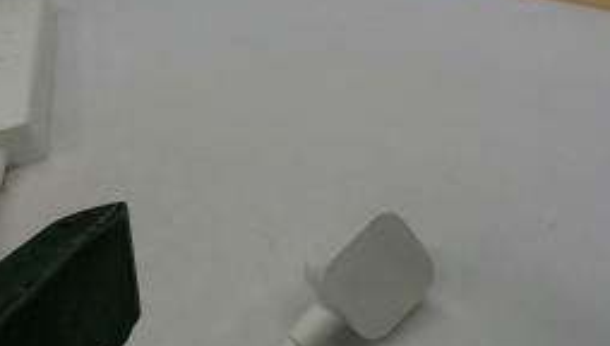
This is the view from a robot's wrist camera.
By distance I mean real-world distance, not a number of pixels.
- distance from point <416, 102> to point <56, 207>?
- 193 mm
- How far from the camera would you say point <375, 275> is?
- 169 mm
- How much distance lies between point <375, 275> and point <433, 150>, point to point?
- 108 mm
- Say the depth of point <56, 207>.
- 250 mm
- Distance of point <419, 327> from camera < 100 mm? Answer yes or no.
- no
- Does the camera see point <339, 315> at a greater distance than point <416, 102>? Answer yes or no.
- no
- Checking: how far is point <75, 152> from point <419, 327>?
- 202 mm
